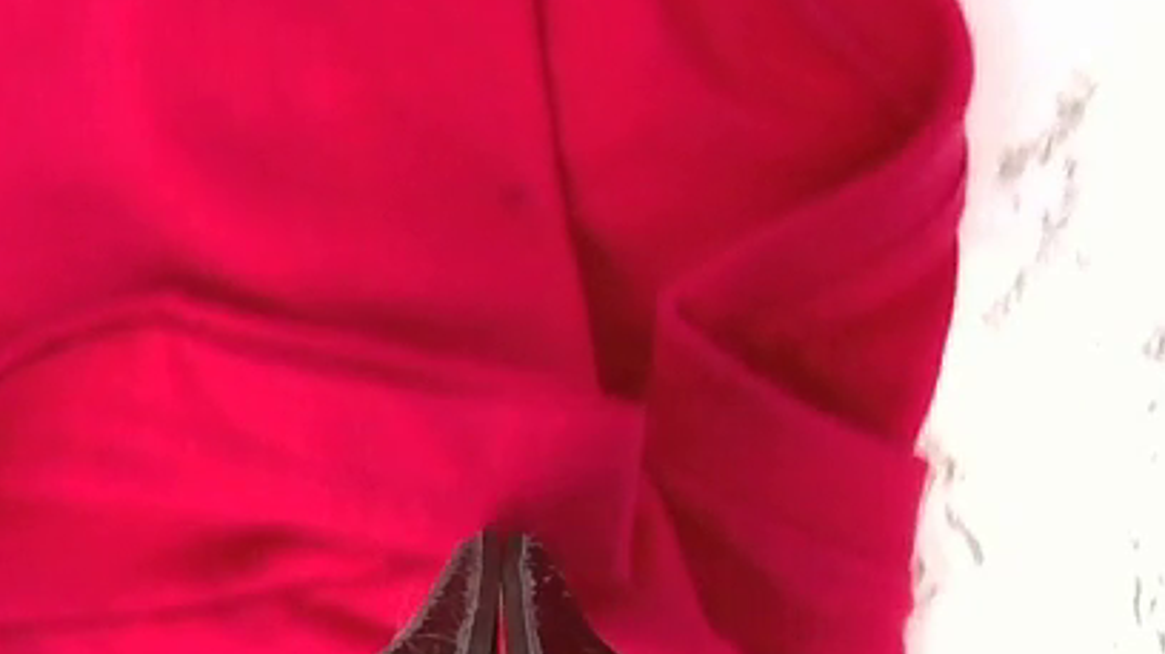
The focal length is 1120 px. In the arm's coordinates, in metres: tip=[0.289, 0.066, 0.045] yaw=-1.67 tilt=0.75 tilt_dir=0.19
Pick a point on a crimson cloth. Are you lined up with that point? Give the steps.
Crimson cloth: at (207, 169)
Going straight down, the gripper lands at: (547, 520)
Offset right in the picture ≈ -0.052 m
Offset up in the picture ≈ 0.055 m
Picture right, in the arm's axes = (cos(yaw), sin(yaw)) = (cos(-1.67), sin(-1.67)) = (-0.099, -0.995)
Picture up, in the arm's axes = (-sin(yaw), cos(yaw)) = (0.995, -0.099)
Move = offset right × picture right + offset up × picture up = -0.052 × (-0.099, -0.995) + 0.055 × (0.995, -0.099) = (0.060, 0.046) m
Goal = tip + move = (0.289, 0.066) + (0.060, 0.046) = (0.349, 0.112) m
Length of the move = √(0.060² + 0.046²) = 0.076 m
Lined up (within 0.02 m)? 0.076 ≥ 0.02, so no
